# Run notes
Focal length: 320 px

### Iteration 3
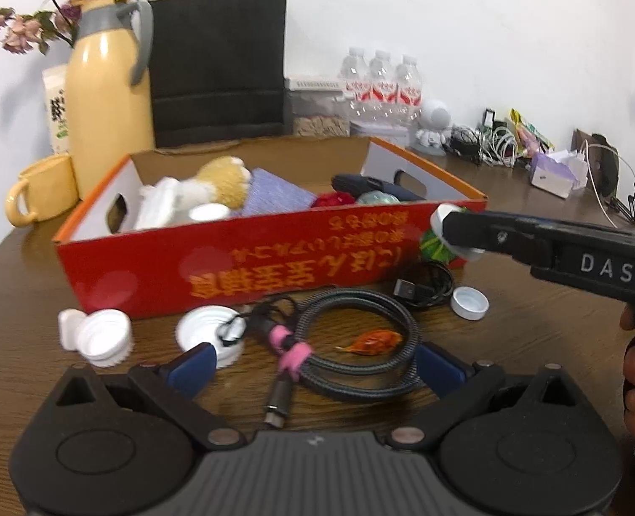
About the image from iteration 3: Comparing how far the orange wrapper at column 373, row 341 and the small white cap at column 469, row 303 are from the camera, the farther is the small white cap.

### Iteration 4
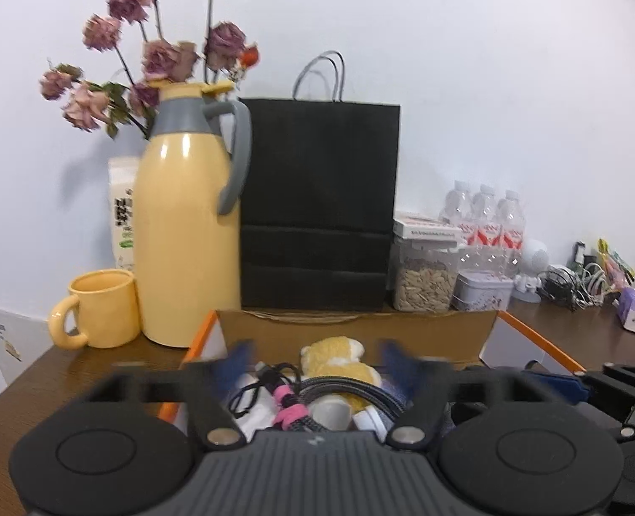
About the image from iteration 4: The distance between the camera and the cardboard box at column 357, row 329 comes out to 313 millimeters.

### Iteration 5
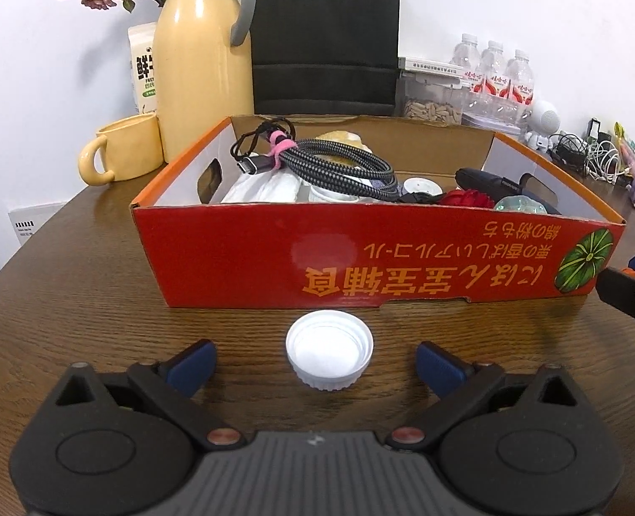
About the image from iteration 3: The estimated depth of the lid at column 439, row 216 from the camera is 166 millimeters.
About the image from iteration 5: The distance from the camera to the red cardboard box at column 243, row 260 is 154 millimeters.
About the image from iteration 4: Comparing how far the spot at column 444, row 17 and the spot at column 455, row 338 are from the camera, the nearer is the spot at column 455, row 338.
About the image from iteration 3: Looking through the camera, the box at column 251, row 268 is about 200 millimeters away.
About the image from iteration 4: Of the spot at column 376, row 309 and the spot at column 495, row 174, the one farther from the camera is the spot at column 495, row 174.
